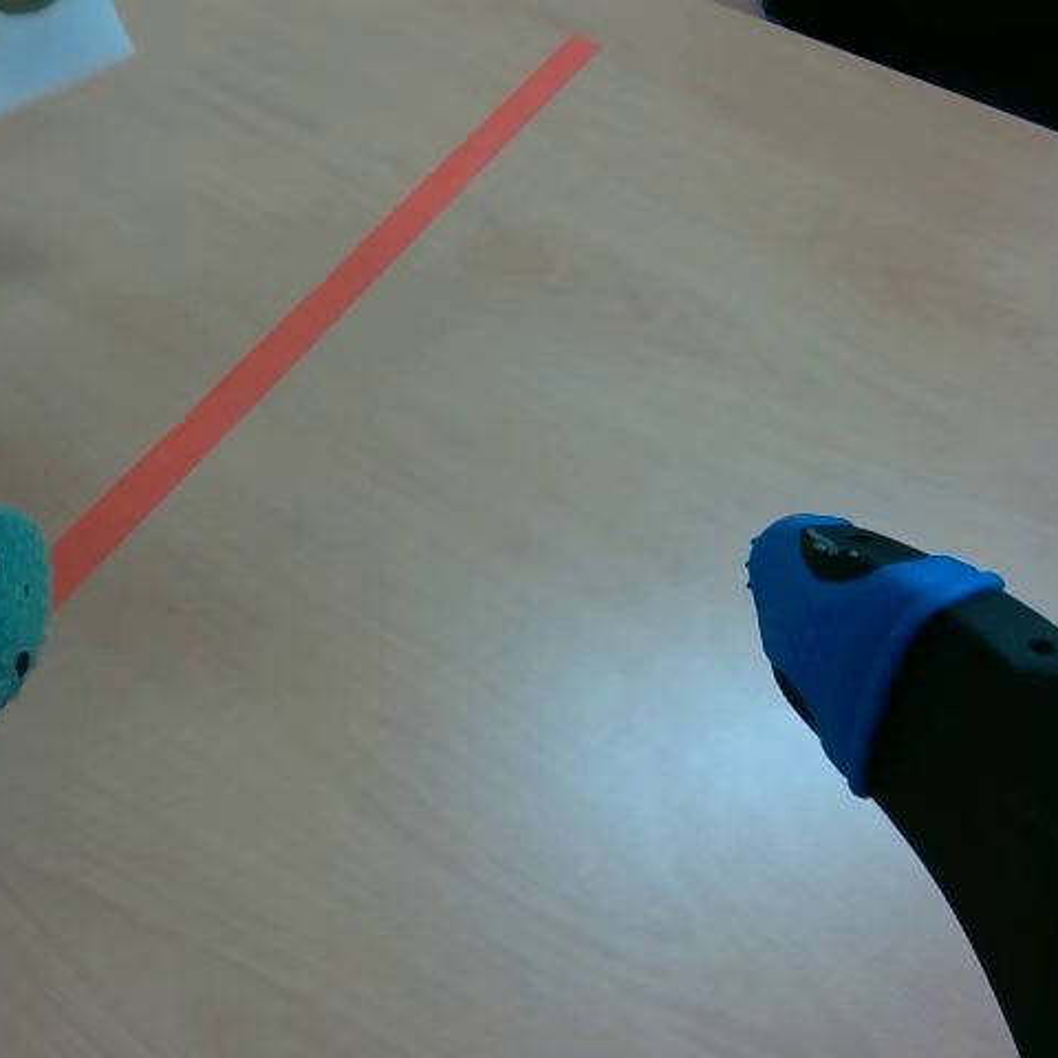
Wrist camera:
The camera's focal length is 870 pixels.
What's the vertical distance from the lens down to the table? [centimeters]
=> 30.0 centimetres
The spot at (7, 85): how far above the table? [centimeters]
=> 9.1 centimetres
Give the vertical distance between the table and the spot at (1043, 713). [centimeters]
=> 23.8 centimetres
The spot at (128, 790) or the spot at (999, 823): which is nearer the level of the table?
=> the spot at (128, 790)
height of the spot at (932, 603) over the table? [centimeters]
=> 23.1 centimetres
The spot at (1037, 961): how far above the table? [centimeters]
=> 22.7 centimetres
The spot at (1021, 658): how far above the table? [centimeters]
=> 23.7 centimetres
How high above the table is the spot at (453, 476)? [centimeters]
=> 0.0 centimetres
